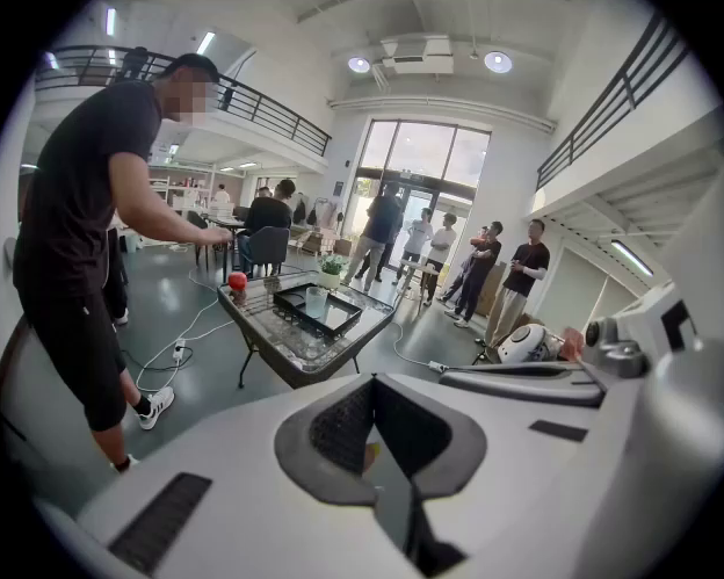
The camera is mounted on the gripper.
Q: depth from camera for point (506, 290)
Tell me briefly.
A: Point (506, 290) is at a depth of 1.91 meters.
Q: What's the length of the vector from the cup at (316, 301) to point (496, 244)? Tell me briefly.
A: From the cup at (316, 301) to point (496, 244) it is 2.87 meters.
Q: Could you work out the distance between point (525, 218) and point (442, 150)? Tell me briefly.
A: As the crow flies, point (525, 218) to point (442, 150) is 2.65 meters.
